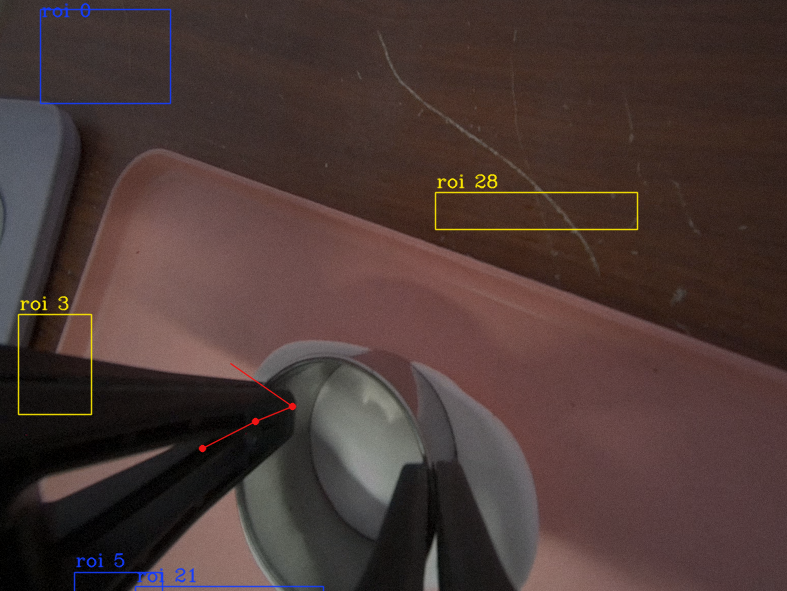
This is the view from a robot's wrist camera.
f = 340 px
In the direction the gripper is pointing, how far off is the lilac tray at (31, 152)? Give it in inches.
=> 7.7 in
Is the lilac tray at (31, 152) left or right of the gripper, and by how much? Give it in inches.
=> Left 10.9 in
